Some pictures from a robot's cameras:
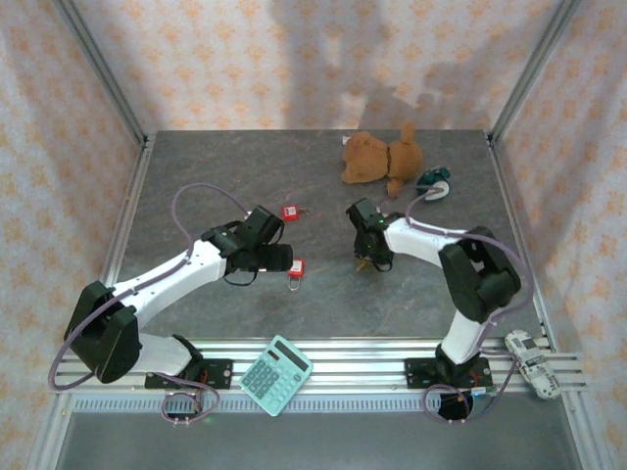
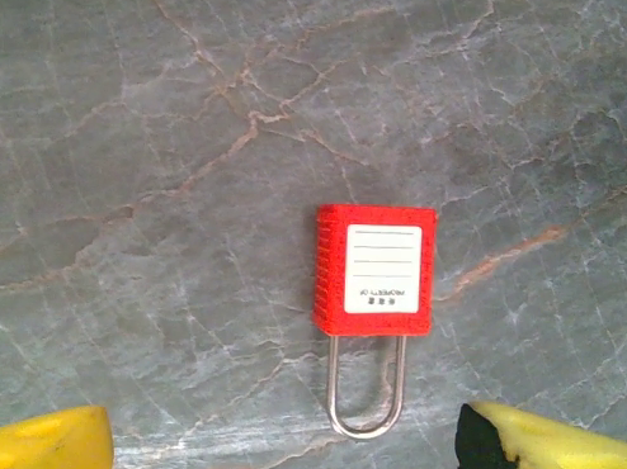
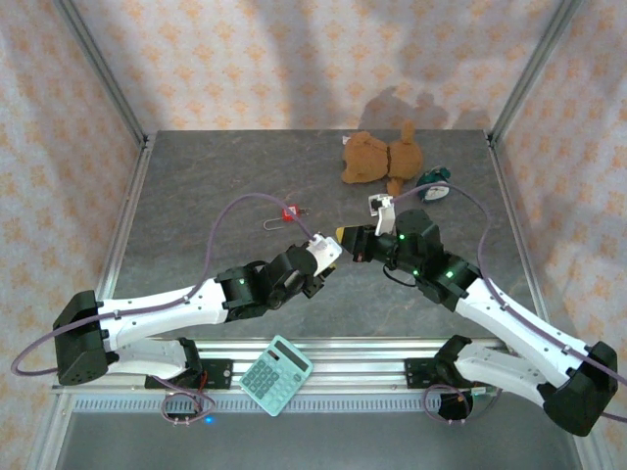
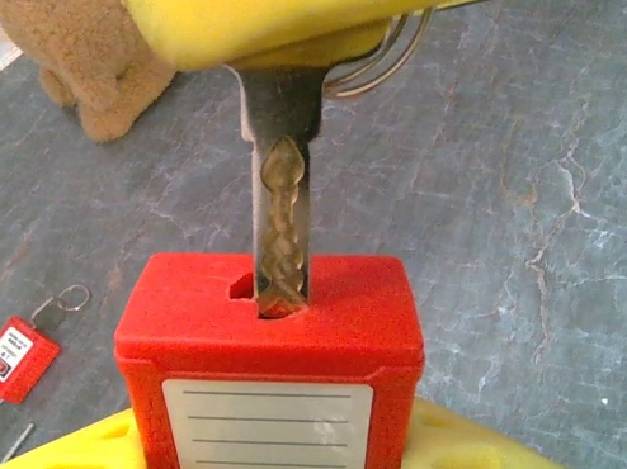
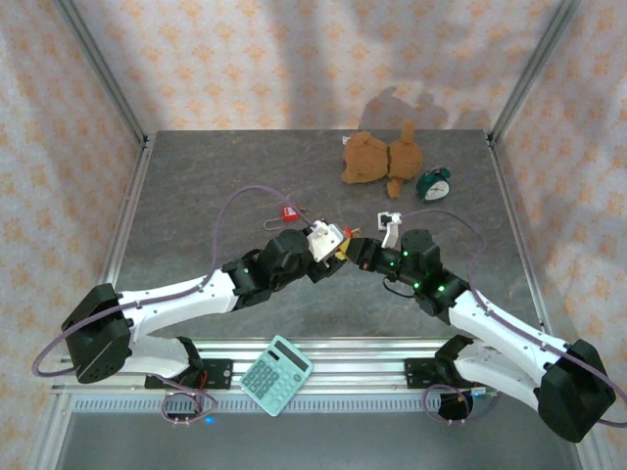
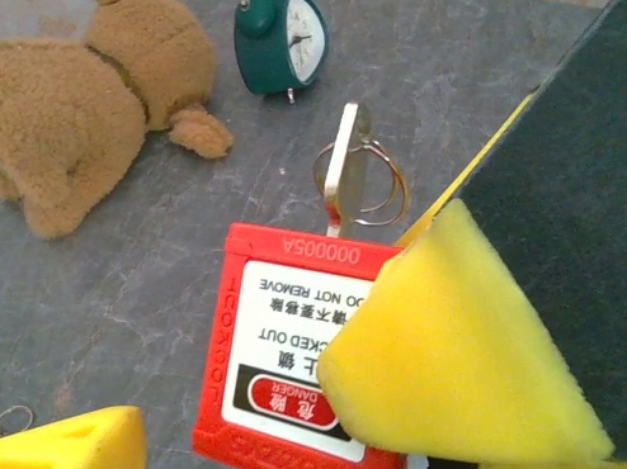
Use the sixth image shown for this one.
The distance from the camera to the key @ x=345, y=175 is 9.5 centimetres.
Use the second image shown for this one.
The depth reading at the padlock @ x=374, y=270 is 17.3 centimetres.
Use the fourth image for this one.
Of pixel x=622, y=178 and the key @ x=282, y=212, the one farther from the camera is pixel x=622, y=178.
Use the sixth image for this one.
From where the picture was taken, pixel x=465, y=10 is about 53.1 centimetres away.
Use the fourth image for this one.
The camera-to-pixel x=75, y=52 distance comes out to 35.5 centimetres.
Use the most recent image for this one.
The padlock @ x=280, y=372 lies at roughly 8.7 centimetres from the camera.
